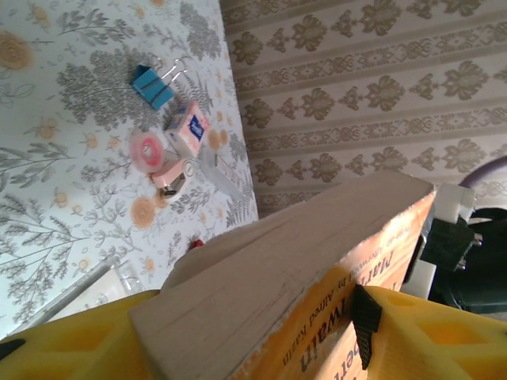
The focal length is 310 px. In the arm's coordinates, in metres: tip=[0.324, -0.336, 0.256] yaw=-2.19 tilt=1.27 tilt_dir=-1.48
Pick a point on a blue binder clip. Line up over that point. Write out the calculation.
Blue binder clip: pixel (152, 86)
Where the gripper would land: (262, 303)
Offset right in the picture ≈ 0.180 m, ignoring height (the point only appears left of the landing spot because of the viewpoint)
Offset up in the picture ≈ 0.226 m
Picture right, in the arm's axes = (cos(yaw), sin(yaw)) = (cos(-2.19), sin(-2.19)) = (-0.580, -0.814)
Picture up, in the arm's axes = (-sin(yaw), cos(yaw)) = (0.814, -0.580)
Move = offset right · picture right + offset up · picture up = 0.180 · (-0.580, -0.814) + 0.226 · (0.814, -0.580) = (0.080, -0.278) m
New position = tip + move = (0.324, -0.336) + (0.080, -0.278) = (0.404, -0.614) m
Distance to move = √(0.080² + (-0.278)²) = 0.289 m
Already lined up (within 0.02 m)? 0.289 ≥ 0.02, so no
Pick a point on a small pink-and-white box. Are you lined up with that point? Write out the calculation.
Small pink-and-white box: pixel (188, 127)
Where the gripper would land: (262, 303)
Offset right in the picture ≈ 0.246 m, ignoring height (the point only appears left of the landing spot because of the viewpoint)
Offset up in the picture ≈ 0.195 m
Picture right, in the arm's axes = (cos(yaw), sin(yaw)) = (cos(-2.19), sin(-2.19)) = (-0.580, -0.814)
Picture up, in the arm's axes = (-sin(yaw), cos(yaw)) = (0.814, -0.580)
Move = offset right · picture right + offset up · picture up = 0.246 · (-0.580, -0.814) + 0.195 · (0.814, -0.580) = (0.016, -0.313) m
New position = tip + move = (0.324, -0.336) + (0.016, -0.313) = (0.340, -0.649) m
Distance to move = √(0.016² + (-0.313)²) = 0.313 m
Lined up (within 0.02 m)? 0.313 ≥ 0.02, so no
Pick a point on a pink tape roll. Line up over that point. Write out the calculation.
Pink tape roll: pixel (146, 150)
Where the gripper would land: (262, 303)
Offset right in the picture ≈ 0.192 m, ignoring height (the point only appears left of the landing spot because of the viewpoint)
Offset up in the picture ≈ 0.148 m
Picture right, in the arm's axes = (cos(yaw), sin(yaw)) = (cos(-2.19), sin(-2.19)) = (-0.580, -0.814)
Picture up, in the arm's axes = (-sin(yaw), cos(yaw)) = (0.814, -0.580)
Move = offset right · picture right + offset up · picture up = 0.192 · (-0.580, -0.814) + 0.148 · (0.814, -0.580) = (0.009, -0.242) m
New position = tip + move = (0.324, -0.336) + (0.009, -0.242) = (0.333, -0.578) m
Distance to move = √(0.009² + (-0.242)²) = 0.242 m
Already lined up (within 0.02 m)? 0.242 ≥ 0.02, so no
